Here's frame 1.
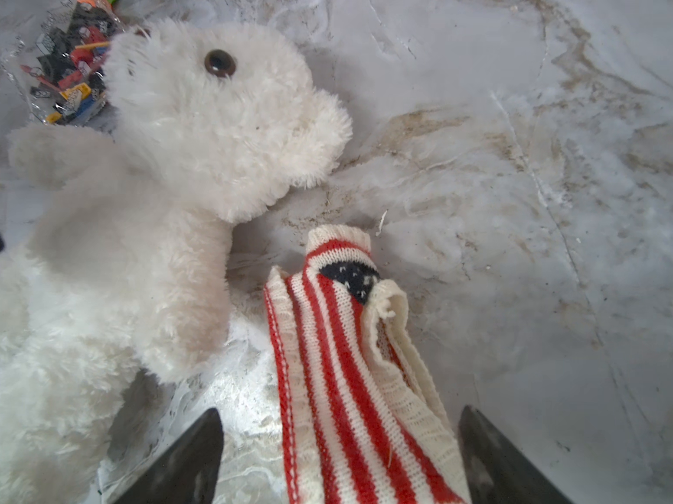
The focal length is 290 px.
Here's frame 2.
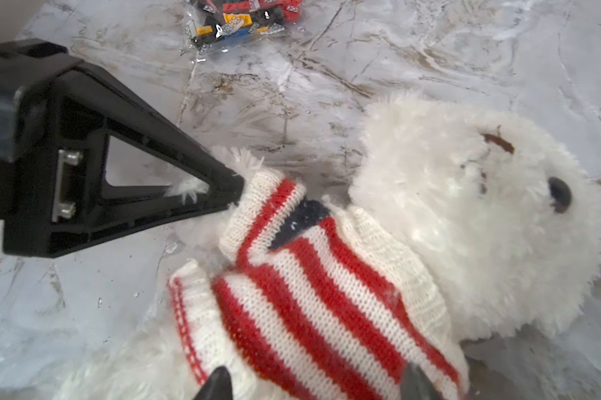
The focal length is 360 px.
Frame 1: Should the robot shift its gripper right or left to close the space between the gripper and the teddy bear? Left.
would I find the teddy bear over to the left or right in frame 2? Right.
